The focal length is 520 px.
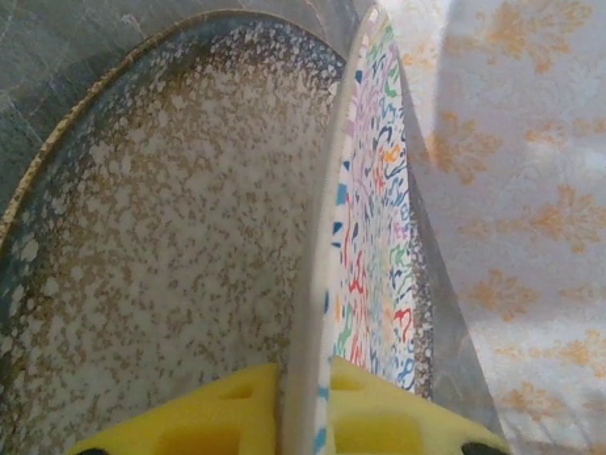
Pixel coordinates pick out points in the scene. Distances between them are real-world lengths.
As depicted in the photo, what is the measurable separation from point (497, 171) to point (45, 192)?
12.24 inches

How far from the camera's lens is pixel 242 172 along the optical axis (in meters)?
0.20

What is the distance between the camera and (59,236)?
0.13 metres

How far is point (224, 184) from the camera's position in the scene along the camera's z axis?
187mm

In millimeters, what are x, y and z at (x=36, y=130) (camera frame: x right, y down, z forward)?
(-73, -27, 138)

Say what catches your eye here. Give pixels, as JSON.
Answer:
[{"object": "round multicolour-squiggled plate", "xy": [371, 209]}]

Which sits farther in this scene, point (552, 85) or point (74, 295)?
point (552, 85)

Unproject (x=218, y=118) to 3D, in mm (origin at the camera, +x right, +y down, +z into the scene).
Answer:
(-31, -39, 184)

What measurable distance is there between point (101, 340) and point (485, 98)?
278 mm

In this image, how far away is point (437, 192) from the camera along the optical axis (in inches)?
15.26

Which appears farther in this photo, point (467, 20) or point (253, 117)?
point (467, 20)

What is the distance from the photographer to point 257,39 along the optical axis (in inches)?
7.52

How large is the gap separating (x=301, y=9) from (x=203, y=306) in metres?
0.17

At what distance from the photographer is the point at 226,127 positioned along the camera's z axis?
187mm

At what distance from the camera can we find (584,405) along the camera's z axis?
479 mm

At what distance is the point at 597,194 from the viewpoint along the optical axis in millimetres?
342

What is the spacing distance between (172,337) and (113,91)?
7.8cm
